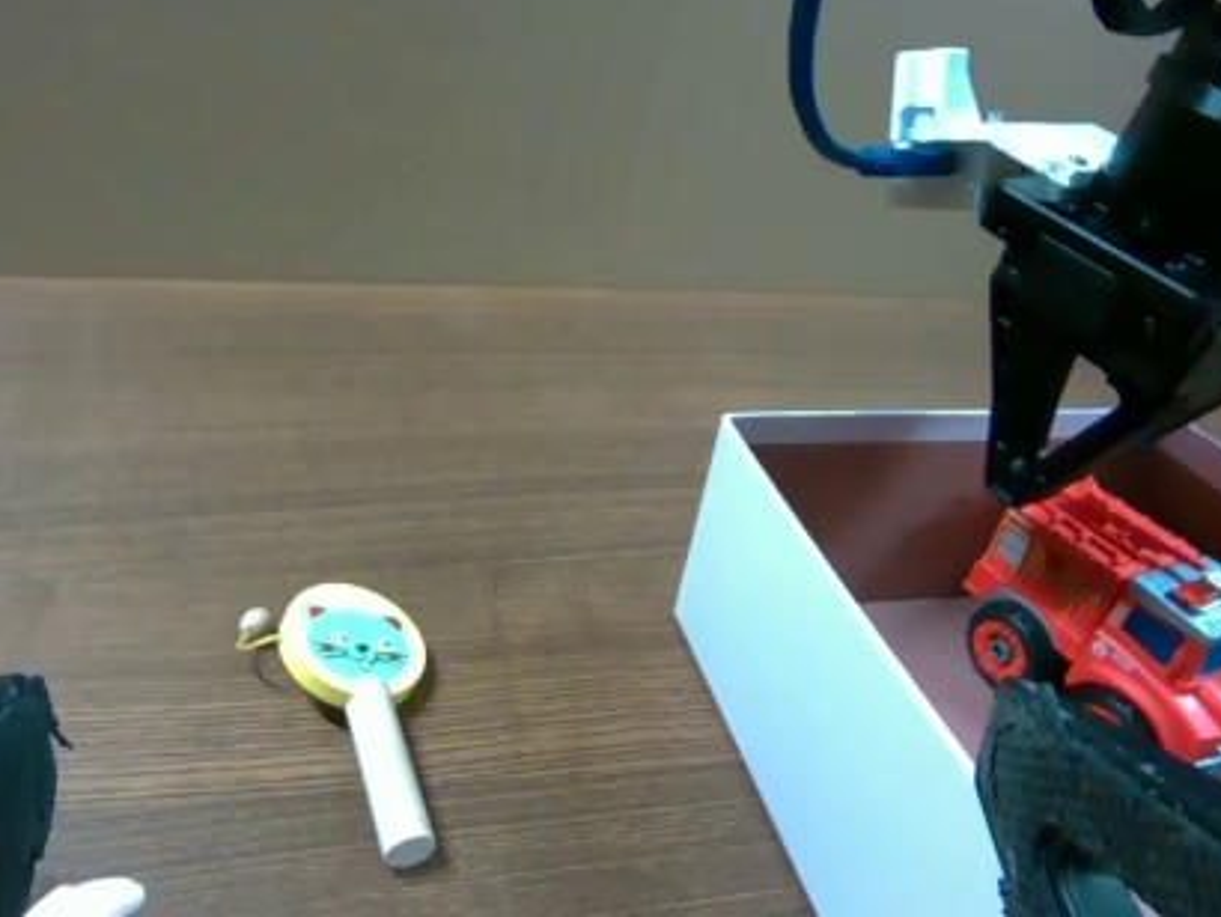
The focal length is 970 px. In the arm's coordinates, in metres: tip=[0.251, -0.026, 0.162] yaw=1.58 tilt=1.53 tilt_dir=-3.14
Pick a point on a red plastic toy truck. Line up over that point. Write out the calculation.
Red plastic toy truck: pixel (1121, 617)
Going straight down, the gripper lands: below the picture
Gap right in the picture ≈ 0.207 m
Gap up in the picture ≈ 0.169 m
Picture right, in the arm's axes = (cos(yaw), sin(yaw)) = (cos(1.58), sin(1.58)) = (-0.009, 1.000)
Picture up, in the arm's axes = (-sin(yaw), cos(yaw)) = (-1.000, -0.009)
Move = gap right · picture right + gap up · picture up = 0.207 · (-0.009, 1.000) + 0.169 · (-1.000, -0.009) = (-0.171, 0.205) m
Goal = tip + move = (0.251, -0.026) + (-0.171, 0.205) = (0.080, 0.179) m
Distance to move = √((-0.171)² + 0.205²) = 0.267 m
Lined up before the move (within 0.02 m)? 0.267 ≥ 0.02, so no
